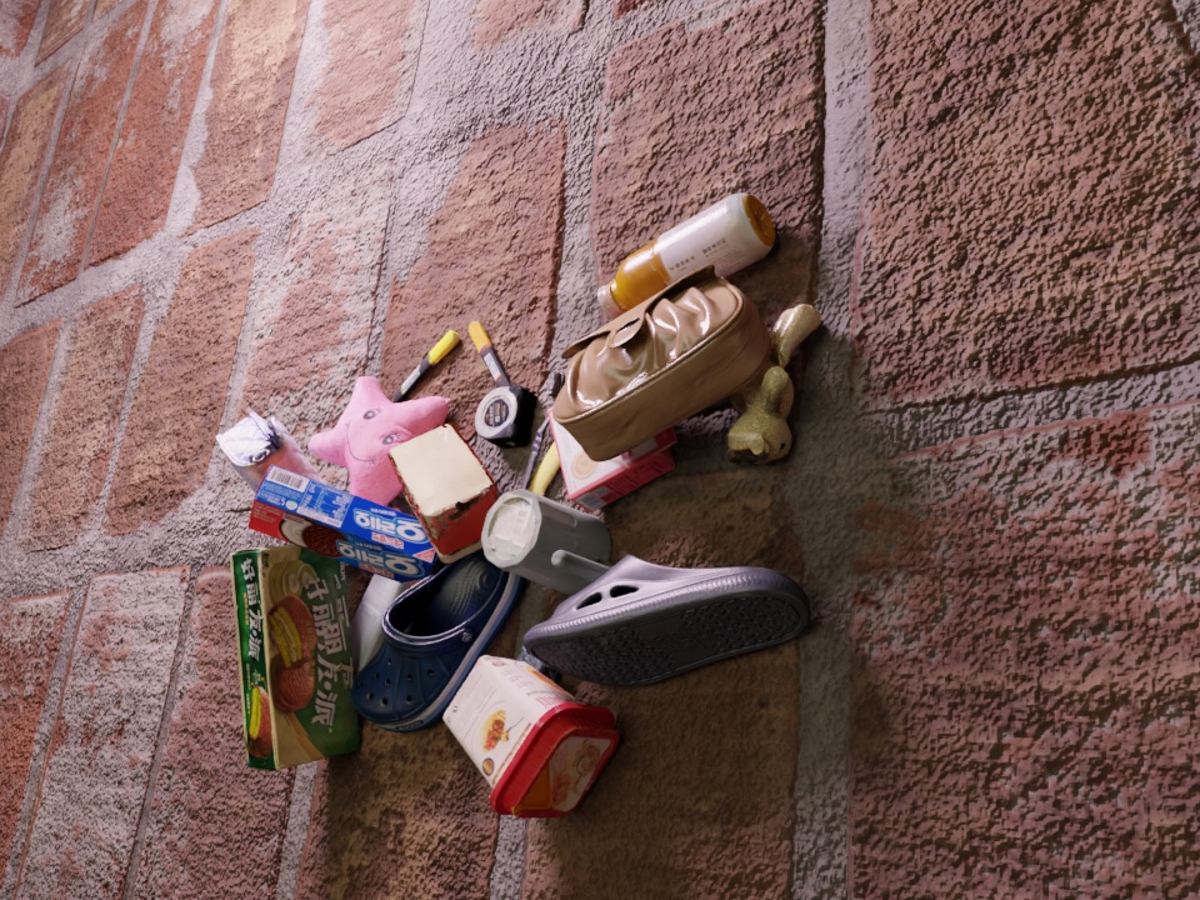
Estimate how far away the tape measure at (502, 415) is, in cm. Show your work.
Edge pixels: (505, 385), (505, 446)
True size parallel to the image plane ≈ 6.8 cm
Size in the image = 446 - 385 = 61 px
Focal length ≈ 1150 px
Depth = focal length × true size / size in the image = 1150 × 6.8 / 61 = 128.2 cm
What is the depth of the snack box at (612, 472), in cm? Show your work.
Edge pixels: (560, 465), (674, 465)
True size parallel to the image plane ≈ 11.4 cm
Size in the image = 674 - 560 = 114 px
Depth = focal length × true size / size in the image = 1150 × 11.4 / 114 = 115.0 cm
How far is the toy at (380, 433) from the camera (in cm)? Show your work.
Edge pixels: (433, 395), (367, 499)
True size parallel to the image plane ≈ 14.7 cm
Size in the image = √((433 - 367)² + (499 - 395)²) = 123 px
Depth = focal length × true size / size in the image = 1150 × 14.7 / 123 = 137.4 cm
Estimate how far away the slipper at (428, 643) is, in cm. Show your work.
Edge pixels: (483, 554), (372, 722)
True size parallel to the image plane ≈ 21.1 cm
Size in the image = √((483 - 372)² + (722 - 554)²) = 201 px
Depth = focal length × true size / size in the image = 1150 × 21.1 / 201 = 120.7 cm
